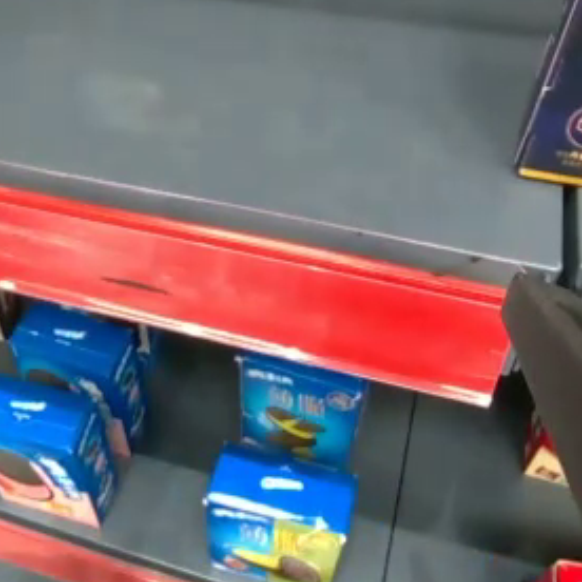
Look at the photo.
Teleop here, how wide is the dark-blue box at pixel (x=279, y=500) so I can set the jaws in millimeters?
Close to 105 millimetres.
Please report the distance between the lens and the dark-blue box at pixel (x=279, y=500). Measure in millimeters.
499 millimetres from the camera.
